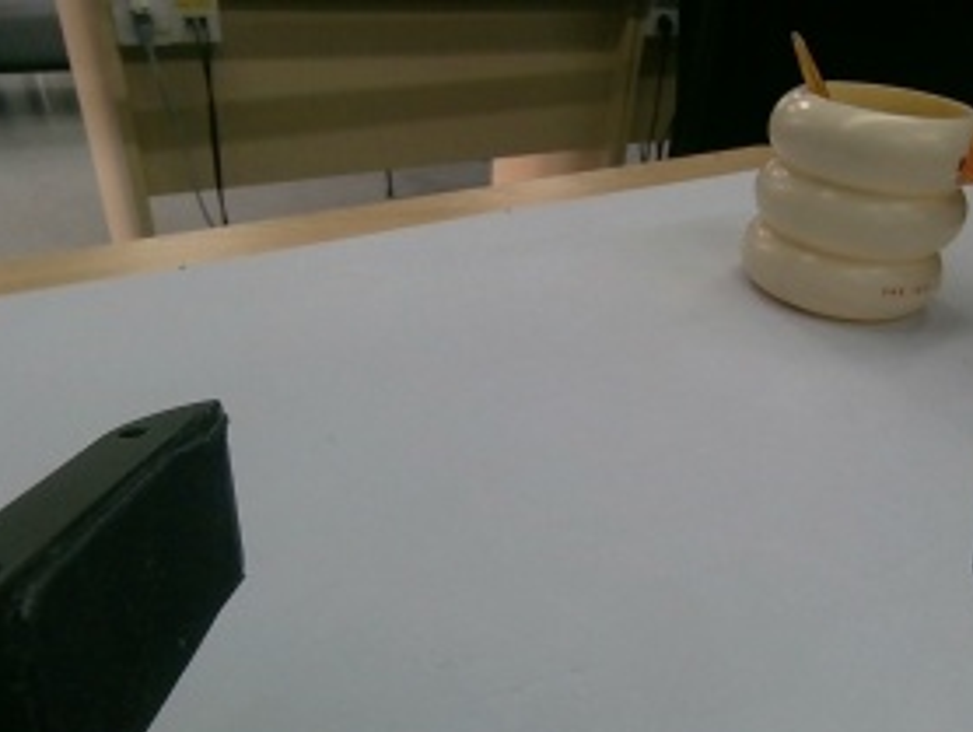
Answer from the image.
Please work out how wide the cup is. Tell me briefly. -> The cup: about 9.9 centimetres.
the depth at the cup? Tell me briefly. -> About 33.7 centimetres.
